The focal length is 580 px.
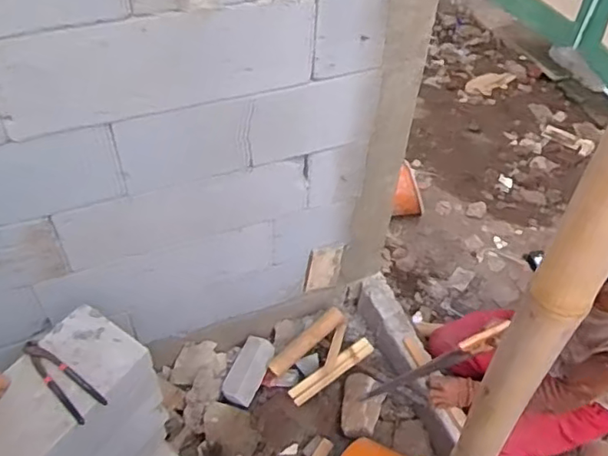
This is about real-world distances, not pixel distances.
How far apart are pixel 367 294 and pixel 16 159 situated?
3.674ft

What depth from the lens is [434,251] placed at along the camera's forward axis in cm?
240.4

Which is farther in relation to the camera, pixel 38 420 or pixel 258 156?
pixel 258 156

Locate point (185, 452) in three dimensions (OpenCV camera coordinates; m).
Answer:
(-0.333, 0.631, 1.643)

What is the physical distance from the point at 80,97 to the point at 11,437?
642 mm

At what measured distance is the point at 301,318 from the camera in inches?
73.49

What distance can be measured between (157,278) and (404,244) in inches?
47.37

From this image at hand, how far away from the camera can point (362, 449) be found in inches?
67.39

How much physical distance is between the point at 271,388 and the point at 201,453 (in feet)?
0.886

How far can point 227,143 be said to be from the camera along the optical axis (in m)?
1.267

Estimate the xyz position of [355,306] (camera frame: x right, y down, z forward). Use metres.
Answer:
(0.172, 0.261, 1.940)

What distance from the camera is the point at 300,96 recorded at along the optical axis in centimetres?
125.4

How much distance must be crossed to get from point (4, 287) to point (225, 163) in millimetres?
565

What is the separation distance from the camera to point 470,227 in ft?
8.229

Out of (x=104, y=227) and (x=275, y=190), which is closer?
(x=104, y=227)

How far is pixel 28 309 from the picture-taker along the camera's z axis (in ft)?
4.548

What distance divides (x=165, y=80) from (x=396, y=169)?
67.4 centimetres

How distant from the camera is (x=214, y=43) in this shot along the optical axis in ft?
3.546

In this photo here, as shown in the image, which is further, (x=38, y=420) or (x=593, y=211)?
(x=38, y=420)

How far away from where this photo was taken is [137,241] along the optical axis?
1.363 metres

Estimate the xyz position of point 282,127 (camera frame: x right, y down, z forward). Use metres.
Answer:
(-0.047, -0.225, 1.301)

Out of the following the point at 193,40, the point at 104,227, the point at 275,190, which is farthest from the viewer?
the point at 275,190

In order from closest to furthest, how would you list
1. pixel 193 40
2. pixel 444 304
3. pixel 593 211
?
pixel 593 211
pixel 193 40
pixel 444 304
